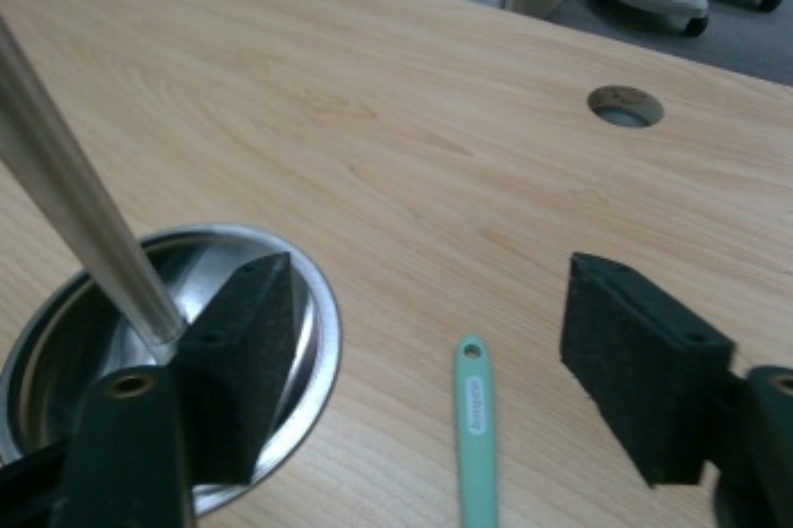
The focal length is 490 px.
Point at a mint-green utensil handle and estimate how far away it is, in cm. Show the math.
Position in the image: (474, 375)
Opposite edges: (459, 432), (495, 431)
Span in pixels = sqrt((495 - 459)**2 + (432 - 431)**2) = 36 px
Physical span ~ 1.4 cm
Depth = focal length * physical span / span in pixels = 490 * 1.4 / 36 = 19.1 cm
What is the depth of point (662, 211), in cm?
26.7
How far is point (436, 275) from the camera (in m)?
0.244
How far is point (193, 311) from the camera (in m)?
0.232
